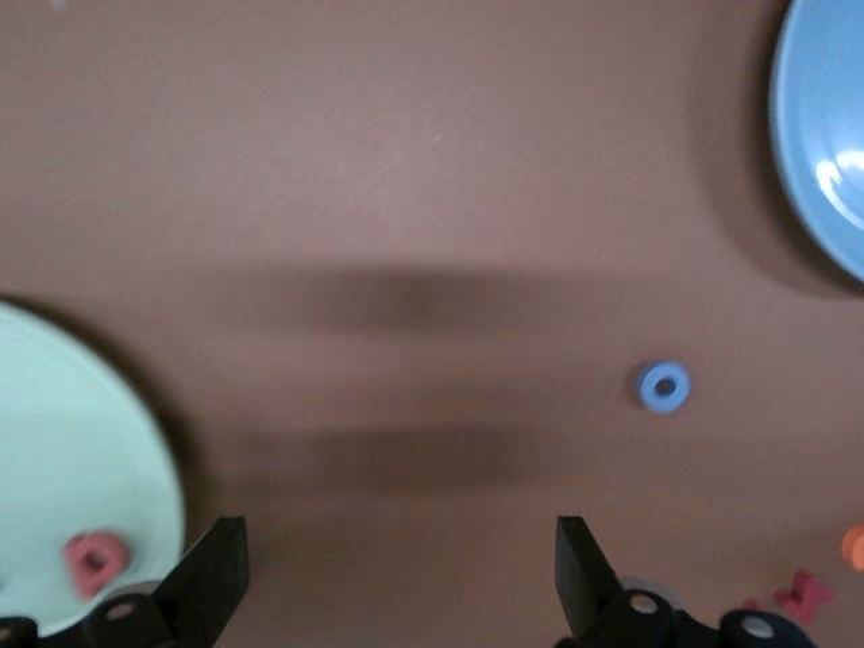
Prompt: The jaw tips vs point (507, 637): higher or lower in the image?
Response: higher

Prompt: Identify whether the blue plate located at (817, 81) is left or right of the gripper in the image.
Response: right

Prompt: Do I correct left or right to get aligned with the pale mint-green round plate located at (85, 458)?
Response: left

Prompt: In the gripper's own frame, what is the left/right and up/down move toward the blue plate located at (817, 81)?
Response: 184 millimeters right / 169 millimeters up

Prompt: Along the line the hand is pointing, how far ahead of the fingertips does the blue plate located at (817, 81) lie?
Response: about 88 millimeters

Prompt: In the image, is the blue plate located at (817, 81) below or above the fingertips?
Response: above

